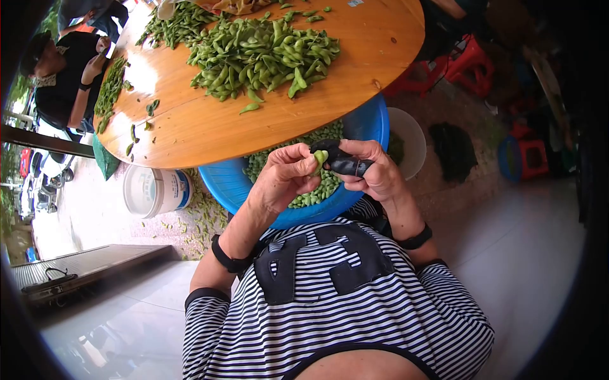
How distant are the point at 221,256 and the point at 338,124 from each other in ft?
1.297

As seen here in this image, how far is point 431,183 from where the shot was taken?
1.002 m

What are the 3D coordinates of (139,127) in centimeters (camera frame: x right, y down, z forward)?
(-35.2, -11.7, 32.7)

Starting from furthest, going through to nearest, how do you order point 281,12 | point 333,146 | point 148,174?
1. point 148,174
2. point 281,12
3. point 333,146

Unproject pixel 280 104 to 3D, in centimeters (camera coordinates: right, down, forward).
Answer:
(-2.4, -12.6, 31.0)

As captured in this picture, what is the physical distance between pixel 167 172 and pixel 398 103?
4.446ft

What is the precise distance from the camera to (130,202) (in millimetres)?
733

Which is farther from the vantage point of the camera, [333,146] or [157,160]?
[157,160]

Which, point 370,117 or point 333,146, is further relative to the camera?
point 370,117

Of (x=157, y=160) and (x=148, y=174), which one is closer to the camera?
(x=157, y=160)

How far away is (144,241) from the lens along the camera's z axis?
3.478ft

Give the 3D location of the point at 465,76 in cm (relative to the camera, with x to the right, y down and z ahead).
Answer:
(118.6, -71.9, 79.9)

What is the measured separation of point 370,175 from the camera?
23.5 cm

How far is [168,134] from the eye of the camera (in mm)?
321

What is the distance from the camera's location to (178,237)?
104.0cm

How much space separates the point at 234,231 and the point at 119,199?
1434mm

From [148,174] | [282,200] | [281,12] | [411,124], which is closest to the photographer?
[282,200]

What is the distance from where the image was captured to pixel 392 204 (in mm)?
269

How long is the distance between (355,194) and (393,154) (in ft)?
2.327

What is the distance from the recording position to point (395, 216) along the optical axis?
28.0cm

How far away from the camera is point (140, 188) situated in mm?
841

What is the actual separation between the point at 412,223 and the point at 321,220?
159mm

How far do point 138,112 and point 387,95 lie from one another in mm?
1204
